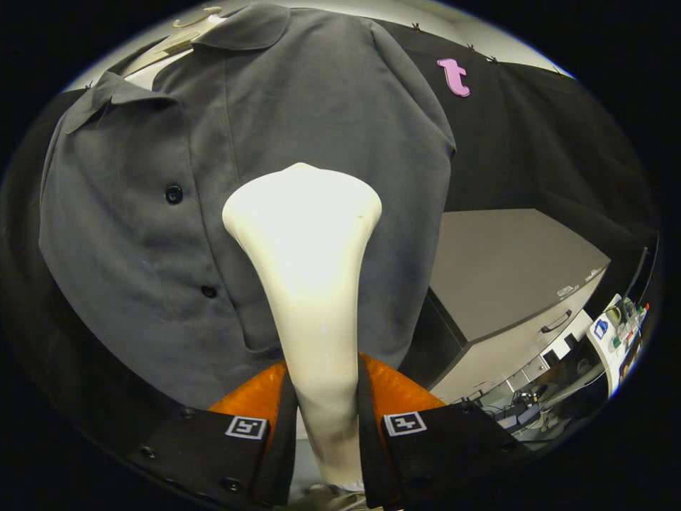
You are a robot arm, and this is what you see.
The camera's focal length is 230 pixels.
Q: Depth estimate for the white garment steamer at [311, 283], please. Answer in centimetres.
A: 11.1 cm
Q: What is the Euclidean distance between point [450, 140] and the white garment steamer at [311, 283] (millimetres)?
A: 202 mm
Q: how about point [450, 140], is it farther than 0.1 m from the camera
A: yep
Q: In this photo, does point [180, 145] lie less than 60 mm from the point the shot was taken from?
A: nope
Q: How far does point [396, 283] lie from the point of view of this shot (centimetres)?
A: 23.3 cm
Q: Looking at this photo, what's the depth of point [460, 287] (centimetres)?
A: 29.5 cm
